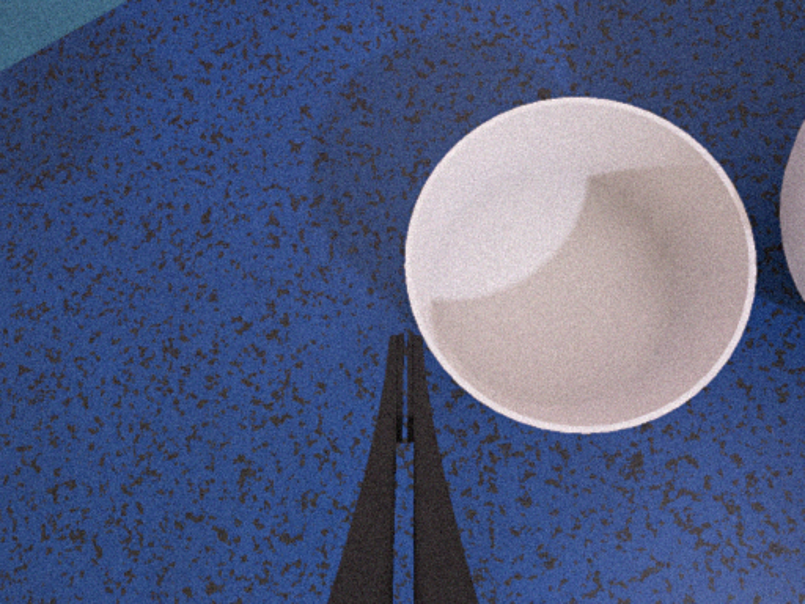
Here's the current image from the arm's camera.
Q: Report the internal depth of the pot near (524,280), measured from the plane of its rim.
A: Around 58 millimetres
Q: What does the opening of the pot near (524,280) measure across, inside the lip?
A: Around 119 millimetres
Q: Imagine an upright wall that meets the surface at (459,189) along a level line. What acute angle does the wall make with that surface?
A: Around 5°
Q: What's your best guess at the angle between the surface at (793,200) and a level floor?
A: Around 78°
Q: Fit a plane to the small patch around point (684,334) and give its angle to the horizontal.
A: Around 84°
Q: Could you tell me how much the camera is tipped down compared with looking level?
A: Around 80°
